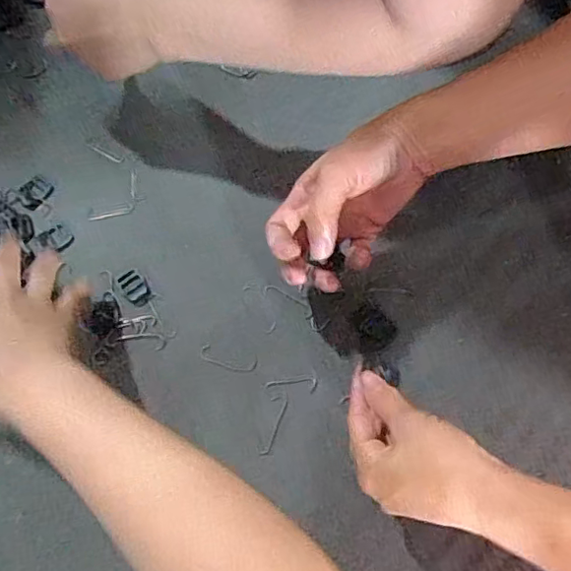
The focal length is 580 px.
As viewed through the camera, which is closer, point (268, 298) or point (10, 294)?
point (10, 294)

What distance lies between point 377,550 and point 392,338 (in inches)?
6.24

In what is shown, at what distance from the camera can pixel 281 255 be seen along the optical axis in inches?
15.82

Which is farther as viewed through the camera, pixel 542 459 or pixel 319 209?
pixel 542 459

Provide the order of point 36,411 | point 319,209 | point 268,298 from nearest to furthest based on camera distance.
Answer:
point 36,411, point 319,209, point 268,298

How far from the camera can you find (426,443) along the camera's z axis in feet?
1.086

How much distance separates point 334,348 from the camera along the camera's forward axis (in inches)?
18.06

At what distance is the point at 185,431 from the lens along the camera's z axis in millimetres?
433

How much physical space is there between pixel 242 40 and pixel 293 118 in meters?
0.136

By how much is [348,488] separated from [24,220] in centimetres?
34.5

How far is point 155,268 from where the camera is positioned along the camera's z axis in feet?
1.573

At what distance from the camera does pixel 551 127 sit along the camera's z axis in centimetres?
33.3

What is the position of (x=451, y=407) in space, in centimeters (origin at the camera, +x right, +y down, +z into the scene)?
(13.0, 9.5, 45.1)

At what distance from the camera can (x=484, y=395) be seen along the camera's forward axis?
1.490 ft

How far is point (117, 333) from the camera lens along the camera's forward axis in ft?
1.509

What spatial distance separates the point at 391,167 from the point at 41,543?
361 mm

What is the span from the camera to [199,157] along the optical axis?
0.514 metres

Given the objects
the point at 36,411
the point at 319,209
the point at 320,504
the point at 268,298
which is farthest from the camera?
the point at 268,298

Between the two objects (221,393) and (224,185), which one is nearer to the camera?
(221,393)

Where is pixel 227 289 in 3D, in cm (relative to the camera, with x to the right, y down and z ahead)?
(-4.7, 0.4, 47.4)

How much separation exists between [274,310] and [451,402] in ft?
0.515

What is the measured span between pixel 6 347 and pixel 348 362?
0.244m

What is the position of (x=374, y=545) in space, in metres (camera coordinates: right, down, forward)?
(0.065, 0.189, 0.418)
